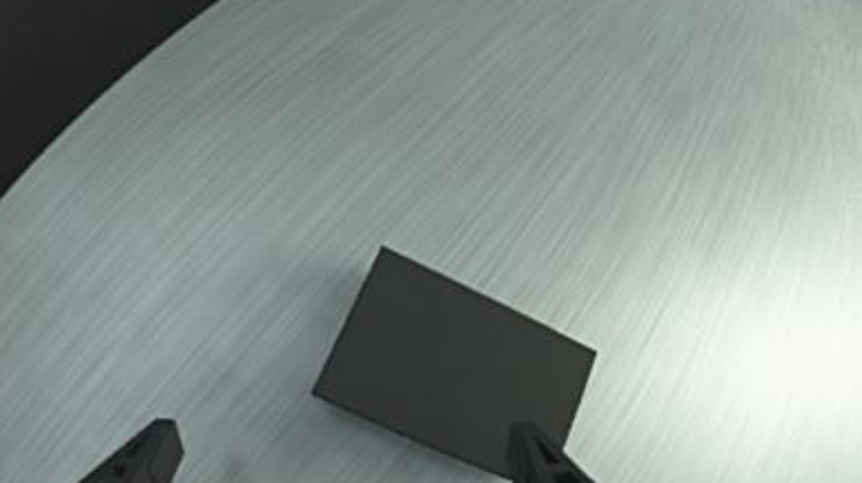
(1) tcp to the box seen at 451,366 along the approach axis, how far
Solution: 2.8 cm
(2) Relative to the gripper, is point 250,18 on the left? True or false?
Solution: true
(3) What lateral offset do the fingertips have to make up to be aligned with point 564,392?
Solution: right 6.7 cm
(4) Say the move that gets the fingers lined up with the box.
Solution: right 3.0 cm and up 0.5 cm
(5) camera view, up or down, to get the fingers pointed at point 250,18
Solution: up
